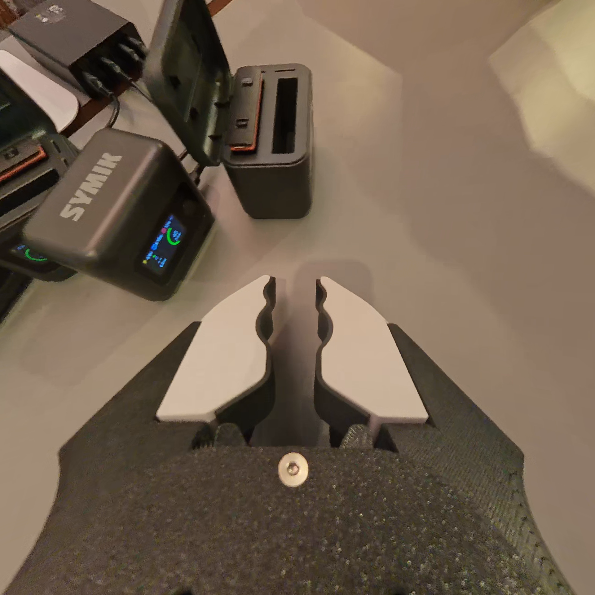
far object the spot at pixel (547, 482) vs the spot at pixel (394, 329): The spot at pixel (547, 482)
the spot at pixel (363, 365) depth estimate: 8 centimetres
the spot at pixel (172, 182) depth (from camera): 13 centimetres
